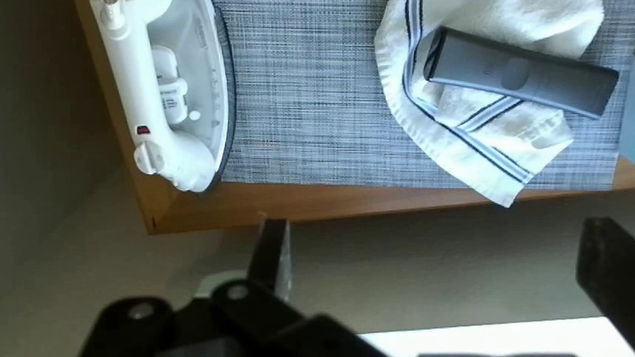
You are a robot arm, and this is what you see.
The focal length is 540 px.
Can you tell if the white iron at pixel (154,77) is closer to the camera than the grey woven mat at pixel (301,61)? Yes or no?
Yes
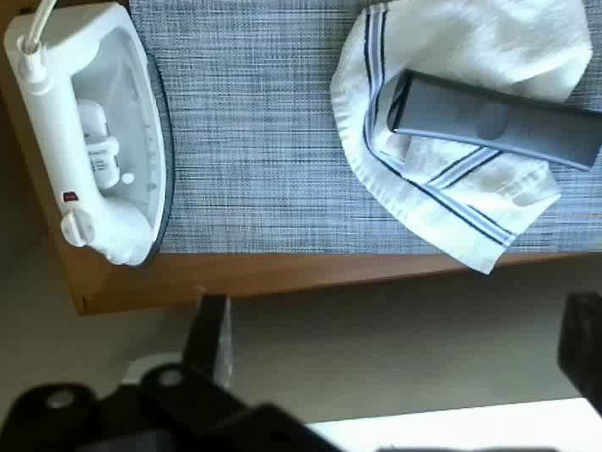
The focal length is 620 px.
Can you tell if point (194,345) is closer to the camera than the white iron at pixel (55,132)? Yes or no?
Yes
